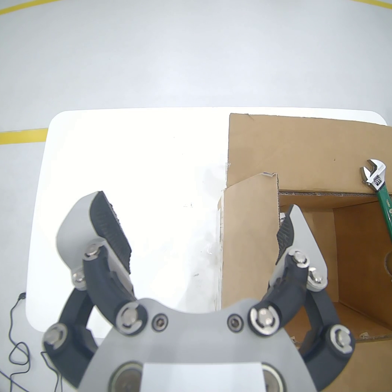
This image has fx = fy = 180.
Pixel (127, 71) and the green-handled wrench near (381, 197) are 155.4 cm apart.
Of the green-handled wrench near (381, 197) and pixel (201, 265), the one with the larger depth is pixel (201, 265).
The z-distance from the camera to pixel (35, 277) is 42.8 cm.
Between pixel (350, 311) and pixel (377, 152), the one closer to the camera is pixel (377, 152).
